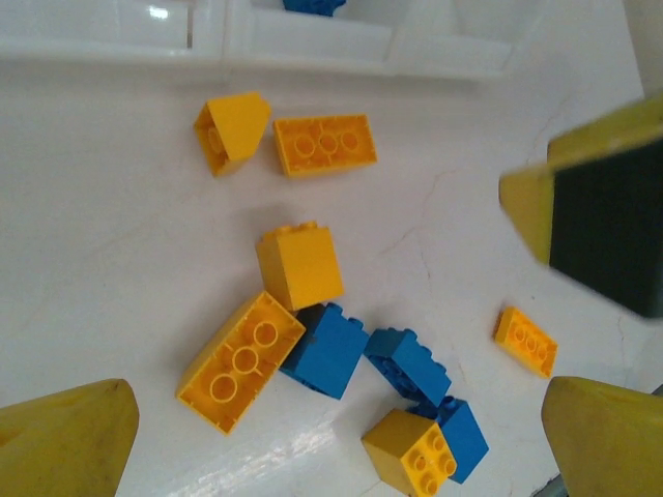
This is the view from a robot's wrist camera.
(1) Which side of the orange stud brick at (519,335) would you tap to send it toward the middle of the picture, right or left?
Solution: right
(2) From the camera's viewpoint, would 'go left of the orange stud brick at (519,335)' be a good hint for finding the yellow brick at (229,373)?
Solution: yes
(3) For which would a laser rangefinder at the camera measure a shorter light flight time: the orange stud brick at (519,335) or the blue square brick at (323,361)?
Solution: the blue square brick
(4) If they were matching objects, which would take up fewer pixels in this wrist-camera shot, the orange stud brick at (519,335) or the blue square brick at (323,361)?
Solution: the orange stud brick
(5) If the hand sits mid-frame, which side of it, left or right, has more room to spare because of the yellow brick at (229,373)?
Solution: right
